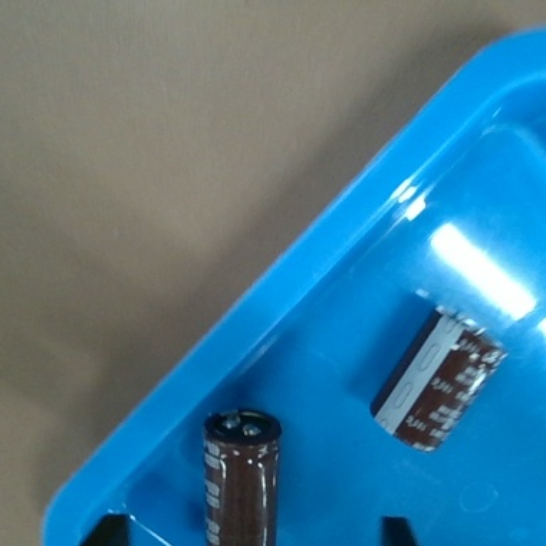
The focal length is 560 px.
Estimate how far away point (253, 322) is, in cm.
18.1
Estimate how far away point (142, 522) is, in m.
0.238
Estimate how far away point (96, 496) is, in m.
0.199
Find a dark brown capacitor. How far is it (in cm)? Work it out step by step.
Position in the image: (449, 362)
Opposite edges: (398, 439), (473, 326)
Apparent span = √((473 - 398)² + (439 - 326)²) = 136 px
Physical span ≈ 4.7 cm
Depth = focal length × physical span / apparent span = 560 × 4.7 / 136 = 19.4 cm
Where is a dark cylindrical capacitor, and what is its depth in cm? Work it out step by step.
Position in the image: (242, 437)
Opposite edges: (206, 495), (276, 495)
Apparent span = 276 - 206 = 70 px
Physical span ≈ 2.6 cm
Depth = focal length × physical span / apparent span = 560 × 2.6 / 70 = 20.8 cm
